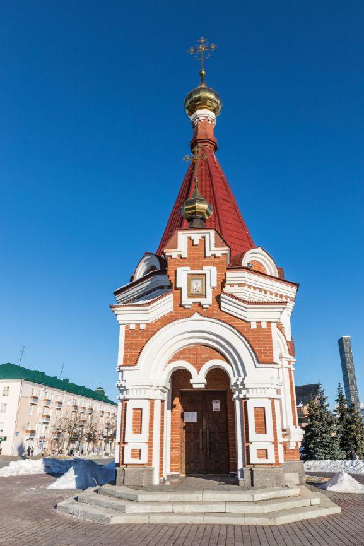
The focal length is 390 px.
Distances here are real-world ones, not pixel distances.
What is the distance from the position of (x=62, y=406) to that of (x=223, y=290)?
4154cm

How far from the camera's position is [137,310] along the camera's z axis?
9082 millimetres

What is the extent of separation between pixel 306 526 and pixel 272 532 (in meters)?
0.74

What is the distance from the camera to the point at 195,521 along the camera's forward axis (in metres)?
6.35

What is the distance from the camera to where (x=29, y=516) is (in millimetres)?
7385

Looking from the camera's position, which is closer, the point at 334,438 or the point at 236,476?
the point at 236,476

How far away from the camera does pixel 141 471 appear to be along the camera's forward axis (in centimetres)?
810

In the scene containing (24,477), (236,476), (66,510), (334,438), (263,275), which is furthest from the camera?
(334,438)

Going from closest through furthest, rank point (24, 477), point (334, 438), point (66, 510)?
point (66, 510) → point (24, 477) → point (334, 438)

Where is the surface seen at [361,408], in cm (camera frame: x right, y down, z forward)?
(3627, 2733, 7843)

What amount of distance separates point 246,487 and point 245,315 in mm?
3425

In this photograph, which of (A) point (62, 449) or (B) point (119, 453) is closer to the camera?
(B) point (119, 453)

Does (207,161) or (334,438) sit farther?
(334,438)

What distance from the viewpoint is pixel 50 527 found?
6.46 meters

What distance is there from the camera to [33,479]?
13900mm

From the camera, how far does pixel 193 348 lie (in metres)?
9.17

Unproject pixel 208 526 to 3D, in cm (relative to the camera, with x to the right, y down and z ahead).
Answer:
(42, 396, 613)

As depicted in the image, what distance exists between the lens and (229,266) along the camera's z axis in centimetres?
1170

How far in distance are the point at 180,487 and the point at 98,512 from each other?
177cm

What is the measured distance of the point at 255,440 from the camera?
7.96m

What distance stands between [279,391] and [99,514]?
5.52 metres

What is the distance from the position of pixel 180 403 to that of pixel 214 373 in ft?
3.83

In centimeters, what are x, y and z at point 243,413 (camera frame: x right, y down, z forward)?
(131, 296, 828)
